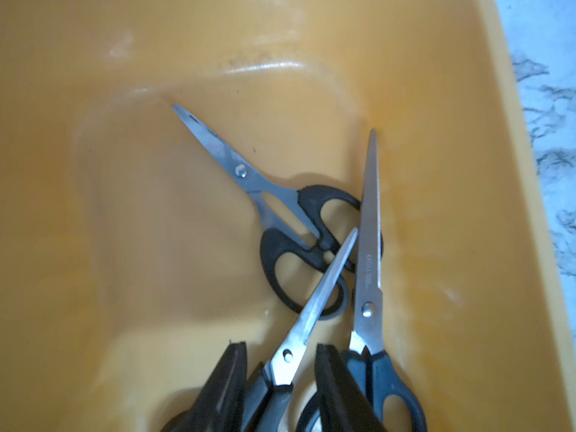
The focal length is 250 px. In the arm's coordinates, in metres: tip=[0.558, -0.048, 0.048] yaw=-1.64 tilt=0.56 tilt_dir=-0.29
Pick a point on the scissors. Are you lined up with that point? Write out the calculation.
Scissors: at (368, 258)
Spot straight below the gripper: (273, 328)
Gap right in the picture ≈ 0.044 m
Gap up in the picture ≈ 0.033 m
Picture right, in the arm's axes = (cos(yaw), sin(yaw)) = (cos(-1.64), sin(-1.64)) = (-0.069, -0.998)
Picture up, in the arm's axes = (-sin(yaw), cos(yaw)) = (0.998, -0.069)
Move = gap right × picture right + gap up × picture up = 0.044 × (-0.069, -0.998) + 0.033 × (0.998, -0.069) = (0.030, -0.046) m
Target = tip + move = (0.558, -0.048) + (0.030, -0.046) = (0.588, -0.094) m
Length of the move = √(0.030² + (-0.046)²) = 0.055 m
Lined up (within 0.02 m)? 0.055 ≥ 0.02, so no
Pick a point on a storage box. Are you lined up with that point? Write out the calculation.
Storage box: at (39, 219)
Spot straight below the gripper: (273, 328)
Gap right in the picture ≈ -0.090 m
Gap up in the picture ≈ 0.050 m
Picture right, in the arm's axes = (cos(yaw), sin(yaw)) = (cos(-1.64), sin(-1.64)) = (-0.069, -0.998)
Picture up, in the arm's axes = (-sin(yaw), cos(yaw)) = (0.998, -0.069)
Move = gap right × picture right + gap up × picture up = -0.090 × (-0.069, -0.998) + 0.050 × (0.998, -0.069) = (0.056, 0.086) m
Target = tip + move = (0.558, -0.048) + (0.056, 0.086) = (0.614, 0.038) m
Length of the move = √(0.056² + 0.086²) = 0.103 m
Lined up (within 0.02 m)? 0.103 ≥ 0.02, so no
